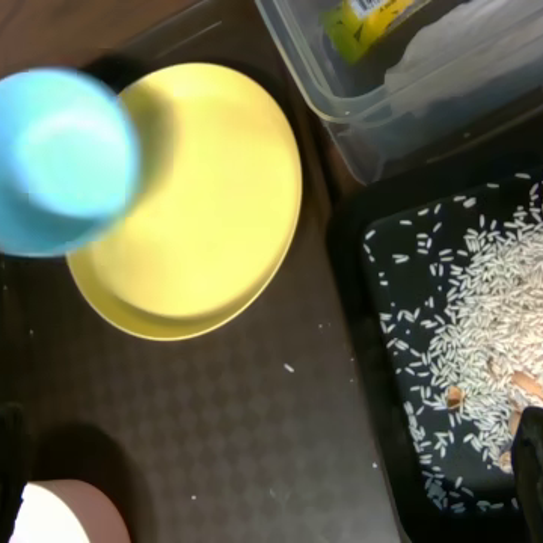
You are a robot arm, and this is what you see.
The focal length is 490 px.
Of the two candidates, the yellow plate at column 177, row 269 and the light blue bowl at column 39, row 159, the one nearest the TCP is the yellow plate.
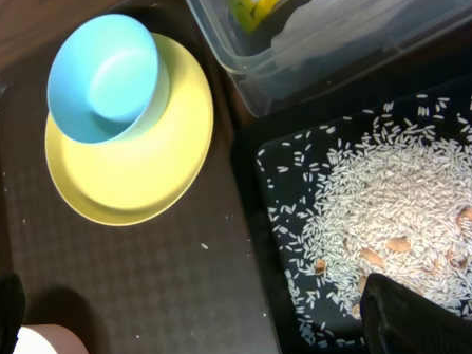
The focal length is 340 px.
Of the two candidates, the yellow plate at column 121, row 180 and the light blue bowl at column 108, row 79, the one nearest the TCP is the yellow plate.
